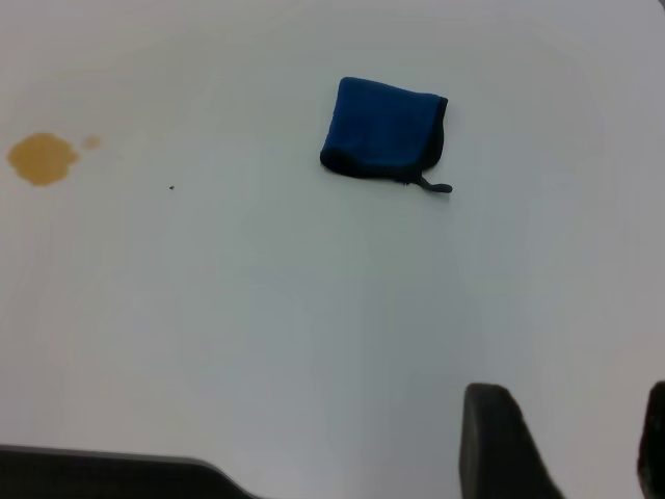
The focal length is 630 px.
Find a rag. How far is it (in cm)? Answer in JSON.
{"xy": [383, 129], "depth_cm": 61.4}
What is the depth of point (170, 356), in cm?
49.6
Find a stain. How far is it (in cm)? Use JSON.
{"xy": [42, 159], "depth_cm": 59.9}
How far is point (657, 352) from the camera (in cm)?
50.5
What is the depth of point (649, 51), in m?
0.697
